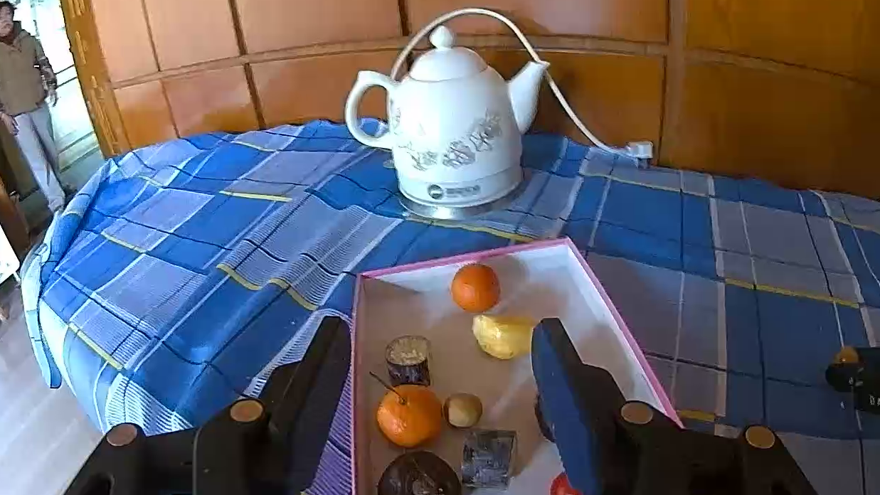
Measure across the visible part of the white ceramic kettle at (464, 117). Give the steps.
True span ≈ 17.9 cm
Edge pixels: (417, 59), (518, 184)
Span in the image = √((518 − 417)² + (184 − 59)²) = 161 px
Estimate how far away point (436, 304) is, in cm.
36.1
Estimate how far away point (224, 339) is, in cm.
32.0
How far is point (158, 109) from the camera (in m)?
1.014
